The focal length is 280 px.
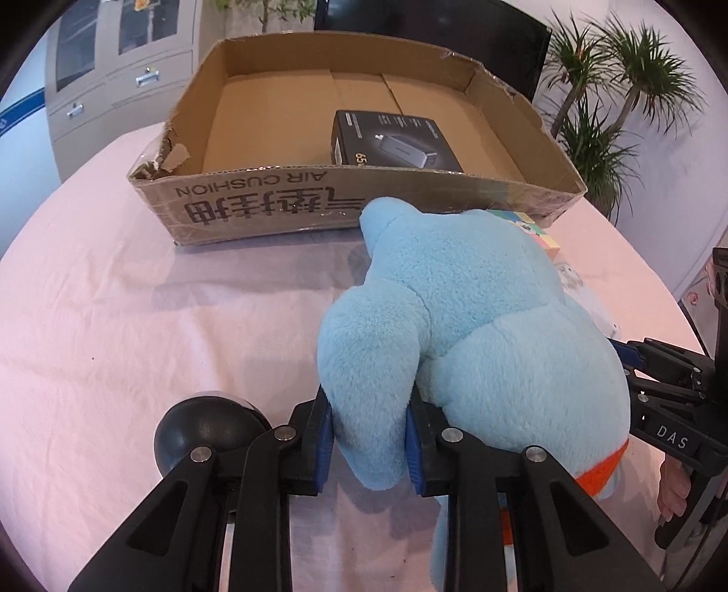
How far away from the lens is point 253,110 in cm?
26.5

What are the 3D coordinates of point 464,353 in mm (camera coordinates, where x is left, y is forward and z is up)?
(-37, 99, -17)

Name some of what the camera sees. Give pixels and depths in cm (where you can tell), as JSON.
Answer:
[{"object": "cardboard box", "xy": [255, 209], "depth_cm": 17.8}, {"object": "black ball", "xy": [205, 432]}, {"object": "light blue plush toy", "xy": [473, 328], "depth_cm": 10.3}, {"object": "black product box", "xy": [391, 143], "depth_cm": 20.5}]

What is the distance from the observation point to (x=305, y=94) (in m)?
0.295

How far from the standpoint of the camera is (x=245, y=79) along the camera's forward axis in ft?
0.953

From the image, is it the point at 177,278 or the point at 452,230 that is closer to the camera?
the point at 452,230

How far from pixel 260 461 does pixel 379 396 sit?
0.043 metres

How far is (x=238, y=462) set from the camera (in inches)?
2.64

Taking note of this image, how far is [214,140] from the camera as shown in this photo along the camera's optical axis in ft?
0.780

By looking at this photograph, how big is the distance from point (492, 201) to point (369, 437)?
0.221m

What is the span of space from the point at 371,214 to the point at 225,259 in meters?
0.125

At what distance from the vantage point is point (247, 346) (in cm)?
16.0

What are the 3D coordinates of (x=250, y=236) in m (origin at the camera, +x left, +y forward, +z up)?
(0.091, 0.207, 0.057)

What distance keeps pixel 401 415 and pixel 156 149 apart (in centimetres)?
21.7

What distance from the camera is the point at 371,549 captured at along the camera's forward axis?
98mm

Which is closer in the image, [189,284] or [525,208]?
[189,284]

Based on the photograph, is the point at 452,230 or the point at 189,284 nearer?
the point at 452,230

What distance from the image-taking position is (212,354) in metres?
0.152
